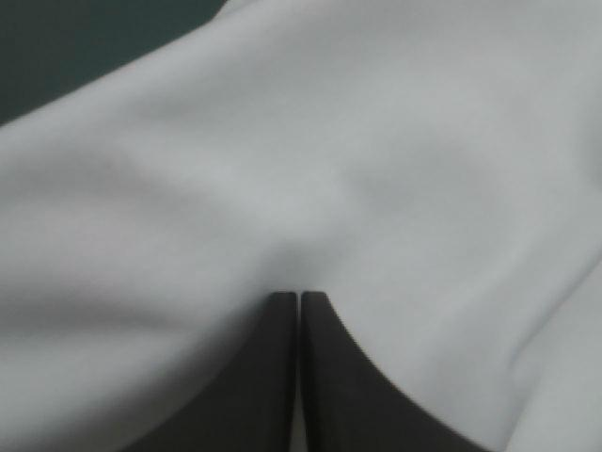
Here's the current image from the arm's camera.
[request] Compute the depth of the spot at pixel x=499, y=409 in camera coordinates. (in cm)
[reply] Its depth is about 14.2 cm.
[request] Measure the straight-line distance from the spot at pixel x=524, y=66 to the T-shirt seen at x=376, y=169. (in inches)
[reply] Close to 2.6 in.
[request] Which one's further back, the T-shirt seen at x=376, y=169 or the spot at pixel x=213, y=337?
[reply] The T-shirt seen at x=376, y=169, by depth.
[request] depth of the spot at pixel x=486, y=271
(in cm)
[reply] Its depth is about 14.5 cm.
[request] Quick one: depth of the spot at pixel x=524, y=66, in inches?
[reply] 6.1 in, roughly.
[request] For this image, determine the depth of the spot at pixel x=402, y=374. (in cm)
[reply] About 13.3 cm from the camera.
